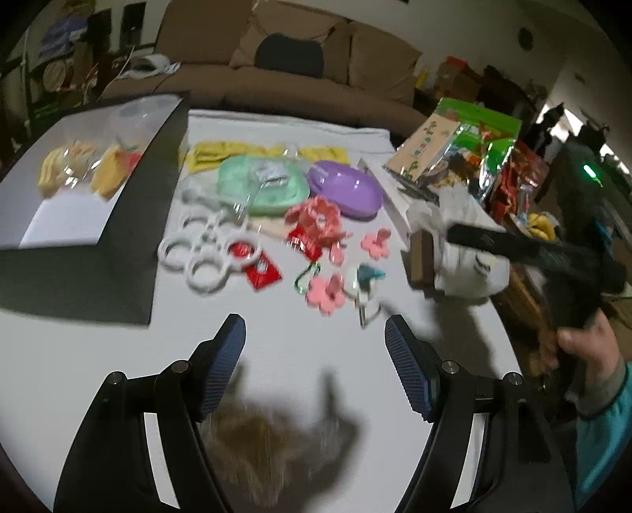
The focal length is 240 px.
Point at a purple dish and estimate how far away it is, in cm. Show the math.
Position in the image: (356, 193)
Edges: (309, 171), (380, 207)
Size in the image = sqrt((380 - 309)^2 + (207 - 171)^2) = 80 px
Physical size: about 12.3 cm
Depth = focal length * physical size / size in the image = 240 * 12.3 / 80 = 36.9 cm
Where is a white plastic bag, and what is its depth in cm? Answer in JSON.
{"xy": [464, 273], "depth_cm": 25.9}
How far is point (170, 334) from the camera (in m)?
0.180
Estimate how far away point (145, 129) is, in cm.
21.4
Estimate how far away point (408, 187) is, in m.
0.425
